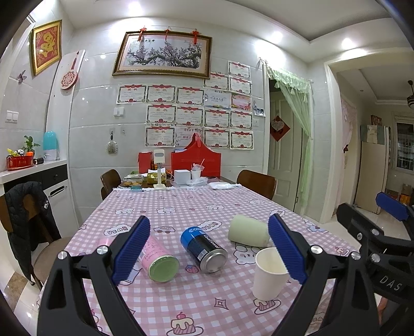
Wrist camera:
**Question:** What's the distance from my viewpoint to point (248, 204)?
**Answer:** Around 72.0 centimeters.

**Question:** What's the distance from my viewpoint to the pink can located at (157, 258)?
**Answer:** Around 24.4 centimeters.

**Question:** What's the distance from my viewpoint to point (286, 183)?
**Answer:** Around 234.1 centimeters.

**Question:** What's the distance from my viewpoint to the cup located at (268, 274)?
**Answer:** Around 19.0 centimeters.

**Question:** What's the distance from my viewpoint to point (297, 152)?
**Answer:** Around 215.5 centimeters.

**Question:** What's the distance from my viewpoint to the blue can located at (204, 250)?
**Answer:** Around 29.0 centimeters.

